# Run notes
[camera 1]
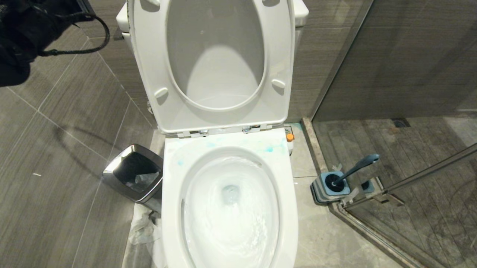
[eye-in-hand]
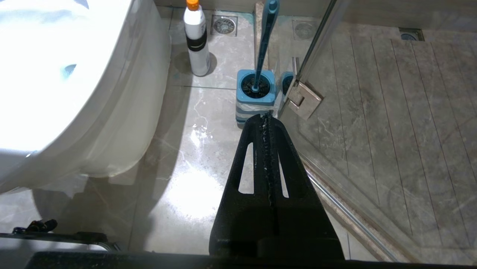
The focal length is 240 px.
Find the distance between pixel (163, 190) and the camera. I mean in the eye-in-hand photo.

68.9 cm

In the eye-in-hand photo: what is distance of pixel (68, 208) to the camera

66.2 cm

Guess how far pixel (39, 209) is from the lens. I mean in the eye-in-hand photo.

65.8 cm

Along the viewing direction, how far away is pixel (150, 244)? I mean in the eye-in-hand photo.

63.7 cm

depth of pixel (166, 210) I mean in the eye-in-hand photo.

67.0 cm

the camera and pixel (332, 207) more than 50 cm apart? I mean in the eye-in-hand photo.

Yes

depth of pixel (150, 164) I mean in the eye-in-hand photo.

71.3 cm

